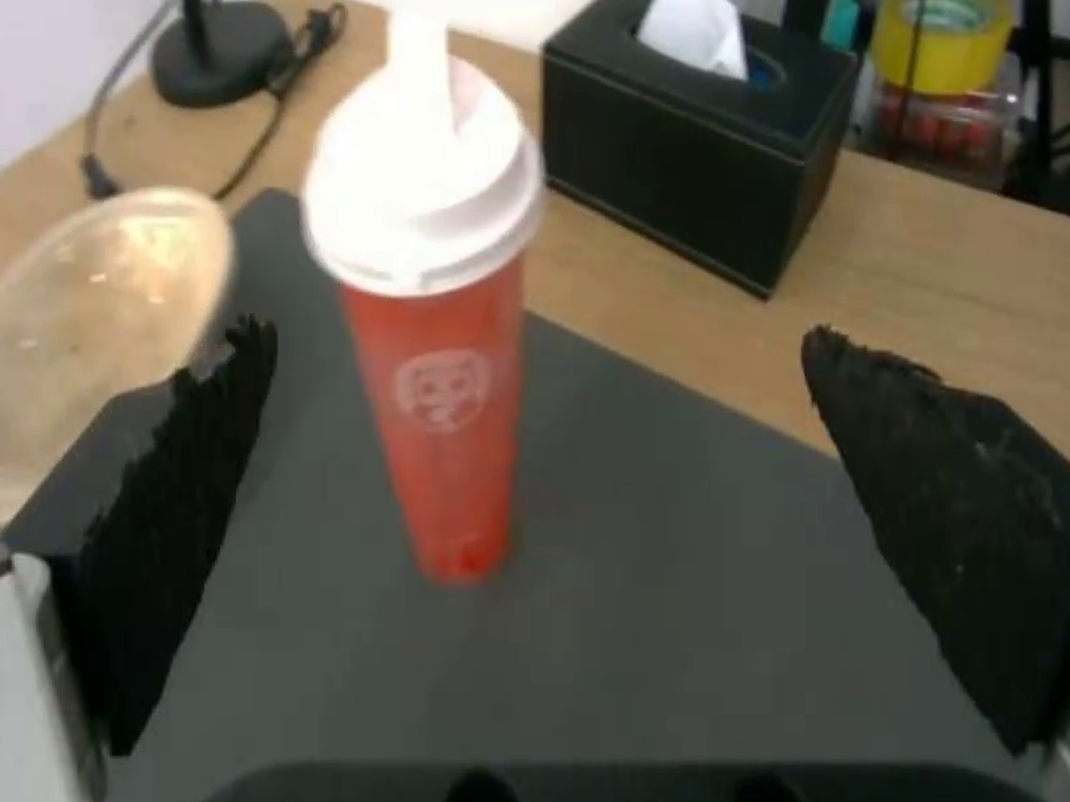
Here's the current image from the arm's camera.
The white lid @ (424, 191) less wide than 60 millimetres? nope
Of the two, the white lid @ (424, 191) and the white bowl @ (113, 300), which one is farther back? the white bowl
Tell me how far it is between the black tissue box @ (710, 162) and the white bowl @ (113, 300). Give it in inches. 16.0 inches
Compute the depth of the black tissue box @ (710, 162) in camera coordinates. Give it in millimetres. 435 millimetres
